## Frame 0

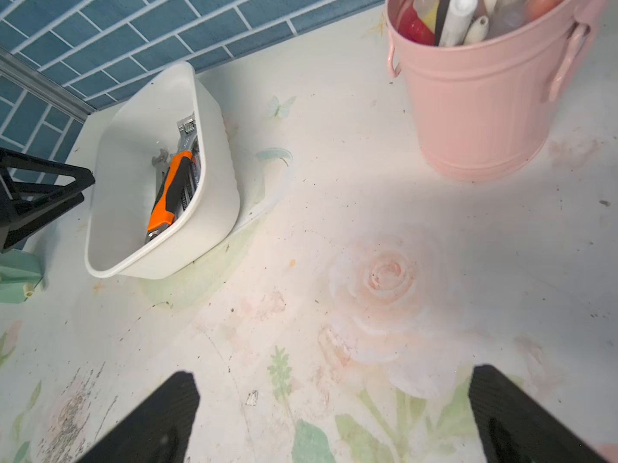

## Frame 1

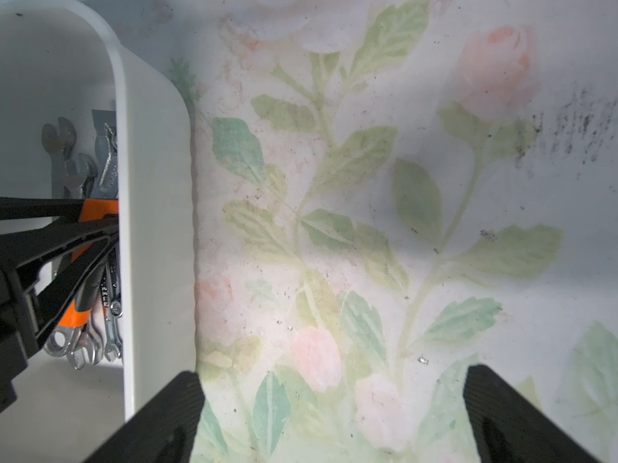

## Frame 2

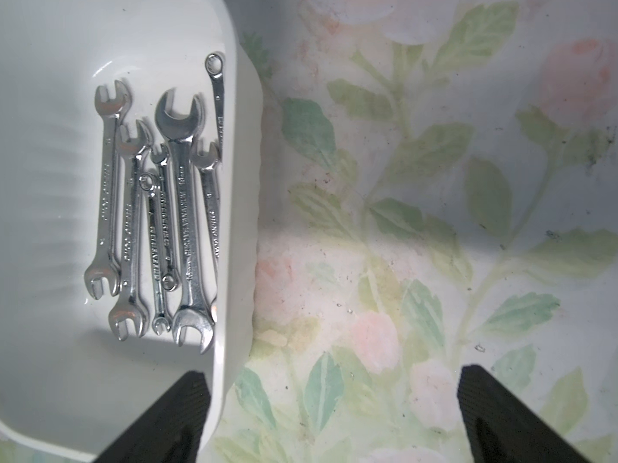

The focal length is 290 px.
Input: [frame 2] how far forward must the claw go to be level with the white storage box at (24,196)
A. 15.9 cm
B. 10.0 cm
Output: B.
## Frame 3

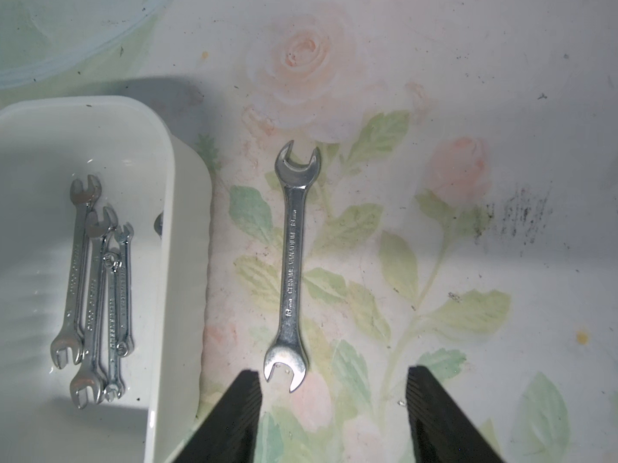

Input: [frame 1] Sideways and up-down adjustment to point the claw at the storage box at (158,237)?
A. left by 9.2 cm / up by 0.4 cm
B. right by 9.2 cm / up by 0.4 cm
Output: A.
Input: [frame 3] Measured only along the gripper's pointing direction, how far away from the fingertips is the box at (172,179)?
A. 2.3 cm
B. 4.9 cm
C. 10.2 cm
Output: C.
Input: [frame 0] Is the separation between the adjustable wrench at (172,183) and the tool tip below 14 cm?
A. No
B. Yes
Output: A.
